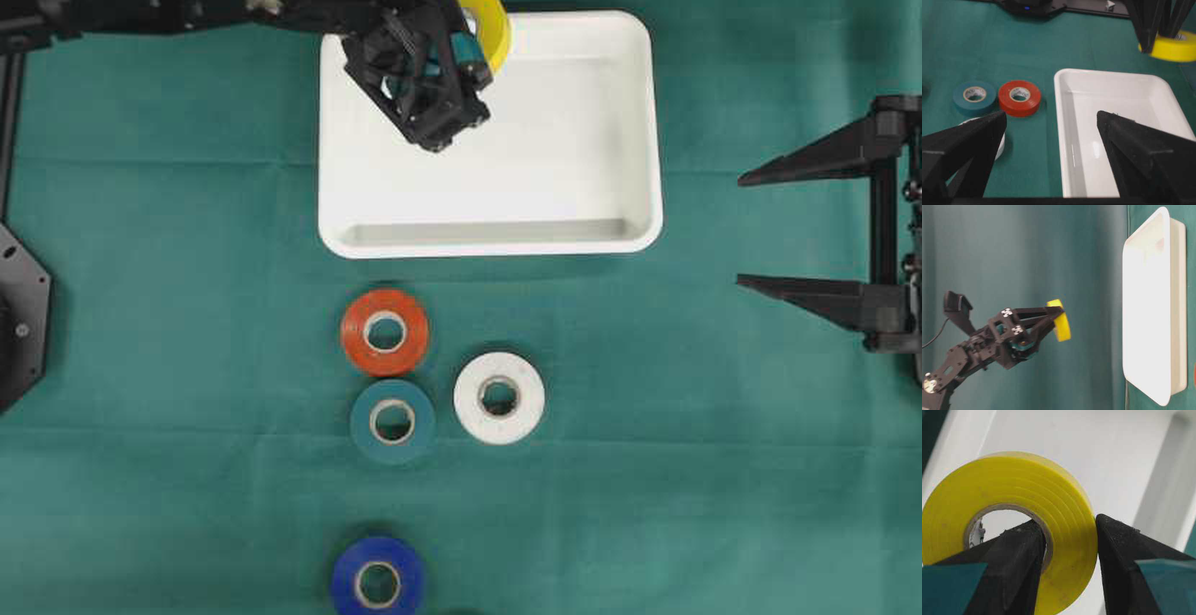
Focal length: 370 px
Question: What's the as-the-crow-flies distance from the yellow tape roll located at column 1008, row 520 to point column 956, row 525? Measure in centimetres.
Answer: roughly 18.2 centimeters

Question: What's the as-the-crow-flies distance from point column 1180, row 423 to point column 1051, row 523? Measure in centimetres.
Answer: roughly 24.8 centimeters

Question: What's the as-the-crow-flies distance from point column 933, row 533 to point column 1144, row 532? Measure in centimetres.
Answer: roughly 23.7 centimeters

